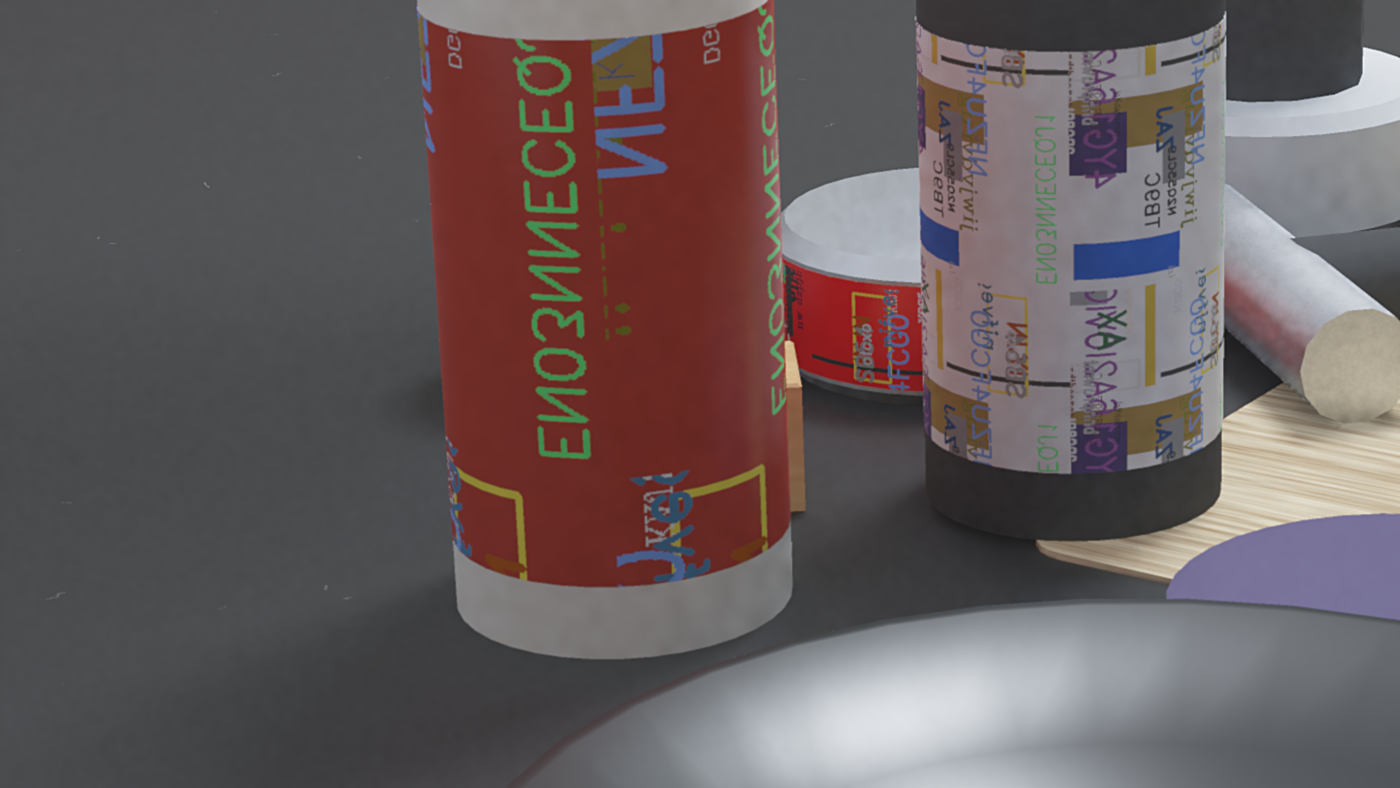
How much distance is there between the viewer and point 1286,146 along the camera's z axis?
0.93 m

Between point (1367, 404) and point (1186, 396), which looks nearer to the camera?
point (1186, 396)

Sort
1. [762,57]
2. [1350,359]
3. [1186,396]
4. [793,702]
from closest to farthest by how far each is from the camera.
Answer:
1. [793,702]
2. [762,57]
3. [1186,396]
4. [1350,359]

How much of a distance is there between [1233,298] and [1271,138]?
9.3 cm

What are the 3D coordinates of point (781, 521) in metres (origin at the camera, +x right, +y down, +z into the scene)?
(0.016, 0.025, 0.725)

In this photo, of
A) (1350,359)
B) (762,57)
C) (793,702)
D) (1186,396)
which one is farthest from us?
(1350,359)

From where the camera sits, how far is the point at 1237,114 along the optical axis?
3.068ft

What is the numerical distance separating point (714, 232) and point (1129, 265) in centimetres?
9.6

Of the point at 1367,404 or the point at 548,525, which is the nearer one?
the point at 548,525

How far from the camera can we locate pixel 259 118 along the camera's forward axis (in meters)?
1.11

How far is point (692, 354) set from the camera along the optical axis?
2.278ft

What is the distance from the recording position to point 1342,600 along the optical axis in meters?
0.71

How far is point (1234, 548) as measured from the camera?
0.74m

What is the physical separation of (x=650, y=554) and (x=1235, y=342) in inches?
8.77

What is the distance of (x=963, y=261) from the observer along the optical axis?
0.75m

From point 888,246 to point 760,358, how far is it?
13.9 cm

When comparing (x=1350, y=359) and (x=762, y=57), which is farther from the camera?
(x=1350, y=359)

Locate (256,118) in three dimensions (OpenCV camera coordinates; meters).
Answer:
(-0.134, -0.083, 1.106)

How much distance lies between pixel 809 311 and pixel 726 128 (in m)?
0.16

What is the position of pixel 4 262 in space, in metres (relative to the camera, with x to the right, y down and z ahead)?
(-0.185, -0.035, 0.976)

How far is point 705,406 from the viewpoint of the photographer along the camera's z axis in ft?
2.29

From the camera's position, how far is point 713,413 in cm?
70.1

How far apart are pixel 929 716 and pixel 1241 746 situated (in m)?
0.05
